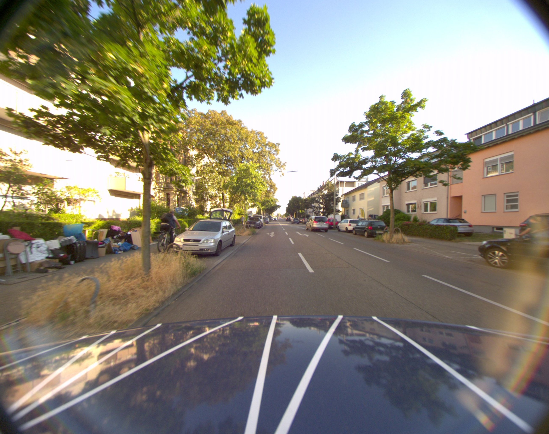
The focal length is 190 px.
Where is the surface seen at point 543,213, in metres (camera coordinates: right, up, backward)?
(18.58, 0.26, -13.24)

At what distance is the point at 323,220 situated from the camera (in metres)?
19.4

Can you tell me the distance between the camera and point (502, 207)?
1590cm

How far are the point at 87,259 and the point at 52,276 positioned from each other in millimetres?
1387

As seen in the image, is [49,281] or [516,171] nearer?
[49,281]

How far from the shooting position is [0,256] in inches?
180

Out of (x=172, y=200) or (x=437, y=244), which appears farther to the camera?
(x=172, y=200)

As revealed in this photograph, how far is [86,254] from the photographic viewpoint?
6.40 metres

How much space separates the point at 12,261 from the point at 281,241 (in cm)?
1061

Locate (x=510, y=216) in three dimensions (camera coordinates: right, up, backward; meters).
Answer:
(18.57, 0.04, -15.07)

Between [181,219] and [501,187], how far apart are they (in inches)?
1066

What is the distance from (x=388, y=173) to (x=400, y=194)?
63.9 ft

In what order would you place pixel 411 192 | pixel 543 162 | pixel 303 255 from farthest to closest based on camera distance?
pixel 411 192 → pixel 543 162 → pixel 303 255

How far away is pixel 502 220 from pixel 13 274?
27.3 m

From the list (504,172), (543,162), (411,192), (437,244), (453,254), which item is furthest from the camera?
(411,192)

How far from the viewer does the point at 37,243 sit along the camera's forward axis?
5.68m

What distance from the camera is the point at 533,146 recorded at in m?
13.8

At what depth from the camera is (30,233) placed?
5.54 metres

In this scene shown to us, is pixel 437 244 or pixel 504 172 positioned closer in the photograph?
pixel 437 244

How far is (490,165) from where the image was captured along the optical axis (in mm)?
16689

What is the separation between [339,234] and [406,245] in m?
6.90

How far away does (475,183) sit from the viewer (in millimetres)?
17837

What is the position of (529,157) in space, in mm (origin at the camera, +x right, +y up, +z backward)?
(18578, 4303, -14004)
